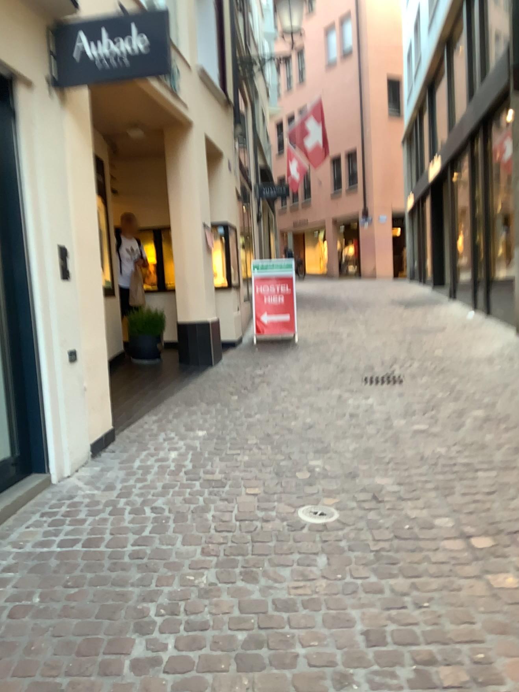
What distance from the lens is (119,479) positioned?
144 inches

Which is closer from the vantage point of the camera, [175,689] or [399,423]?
[175,689]

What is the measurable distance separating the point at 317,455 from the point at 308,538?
1136mm

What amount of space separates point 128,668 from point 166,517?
3.73 feet

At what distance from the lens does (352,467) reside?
3742mm

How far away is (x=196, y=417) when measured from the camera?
4870mm

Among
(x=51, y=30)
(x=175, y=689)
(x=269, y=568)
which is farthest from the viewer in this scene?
(x=51, y=30)

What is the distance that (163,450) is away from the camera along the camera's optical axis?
416 centimetres

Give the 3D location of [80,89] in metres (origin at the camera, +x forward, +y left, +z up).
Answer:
(3.86, 1.10, 1.58)

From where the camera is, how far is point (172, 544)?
111 inches

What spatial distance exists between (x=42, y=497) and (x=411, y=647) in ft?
7.05

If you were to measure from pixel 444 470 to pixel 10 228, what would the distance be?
2846mm

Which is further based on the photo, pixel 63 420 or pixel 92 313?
pixel 92 313

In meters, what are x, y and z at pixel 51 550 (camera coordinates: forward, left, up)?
(2.77, 0.92, -0.90)

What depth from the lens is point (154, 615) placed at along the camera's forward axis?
2254 millimetres

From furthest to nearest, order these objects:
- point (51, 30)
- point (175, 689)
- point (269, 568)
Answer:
point (51, 30)
point (269, 568)
point (175, 689)

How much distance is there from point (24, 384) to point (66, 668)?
1.99m

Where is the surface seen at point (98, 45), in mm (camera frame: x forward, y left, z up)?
(3636, 937, 1752)

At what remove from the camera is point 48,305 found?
364 cm

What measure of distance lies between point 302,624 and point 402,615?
365 mm

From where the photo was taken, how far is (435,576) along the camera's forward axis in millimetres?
2504

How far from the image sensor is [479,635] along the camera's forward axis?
2126 mm
